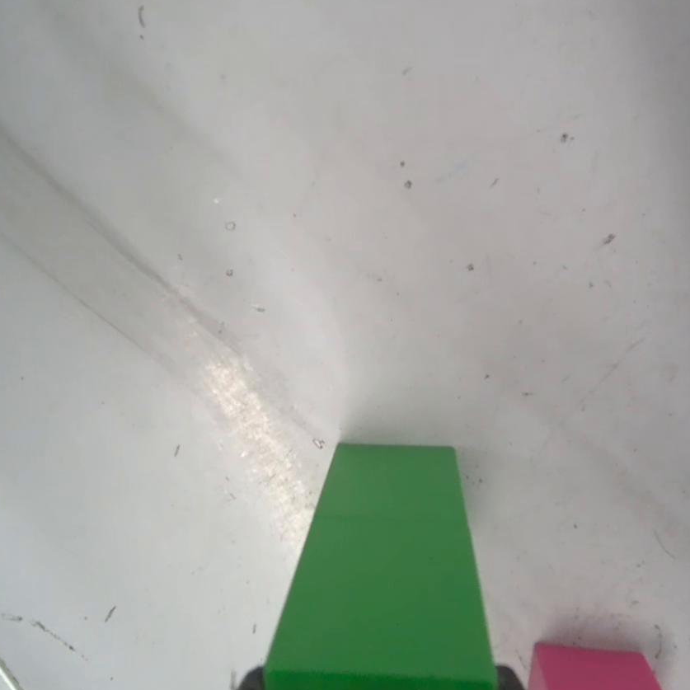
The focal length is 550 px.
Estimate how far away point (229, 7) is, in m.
0.121
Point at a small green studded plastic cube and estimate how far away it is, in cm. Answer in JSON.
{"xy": [377, 667], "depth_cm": 7.5}
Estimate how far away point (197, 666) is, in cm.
16.8
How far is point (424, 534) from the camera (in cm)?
10.5
